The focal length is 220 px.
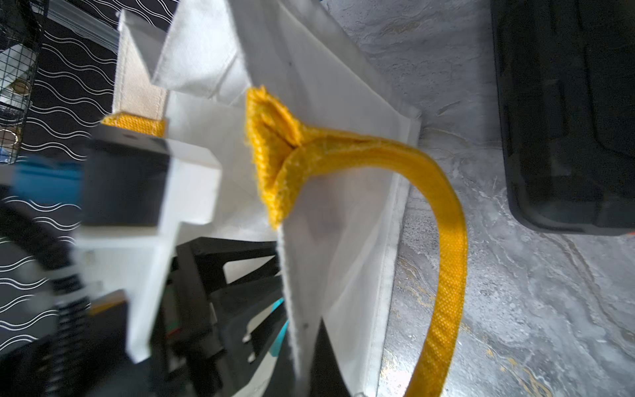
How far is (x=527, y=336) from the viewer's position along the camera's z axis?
0.198m

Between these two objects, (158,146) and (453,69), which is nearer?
(158,146)

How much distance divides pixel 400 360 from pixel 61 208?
0.808 metres

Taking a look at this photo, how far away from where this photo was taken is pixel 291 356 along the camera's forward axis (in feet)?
0.214

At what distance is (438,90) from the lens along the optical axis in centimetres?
26.4

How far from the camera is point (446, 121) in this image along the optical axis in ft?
0.836

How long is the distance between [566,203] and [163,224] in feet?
0.765

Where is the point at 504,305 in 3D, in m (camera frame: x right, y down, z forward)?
(0.183, 0.096, 0.208)

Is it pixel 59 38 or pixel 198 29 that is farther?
pixel 59 38

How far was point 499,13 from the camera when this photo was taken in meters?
0.194

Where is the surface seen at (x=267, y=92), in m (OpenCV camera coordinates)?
(-0.013, -0.029, 0.068)

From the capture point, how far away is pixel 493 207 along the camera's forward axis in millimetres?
221

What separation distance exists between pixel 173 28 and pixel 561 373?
0.360 meters

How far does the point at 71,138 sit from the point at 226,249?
2.387 ft

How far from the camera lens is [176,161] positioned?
87mm

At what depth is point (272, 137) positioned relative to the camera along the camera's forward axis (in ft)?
0.218

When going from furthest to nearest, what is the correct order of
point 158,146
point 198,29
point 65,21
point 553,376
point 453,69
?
1. point 65,21
2. point 453,69
3. point 553,376
4. point 198,29
5. point 158,146
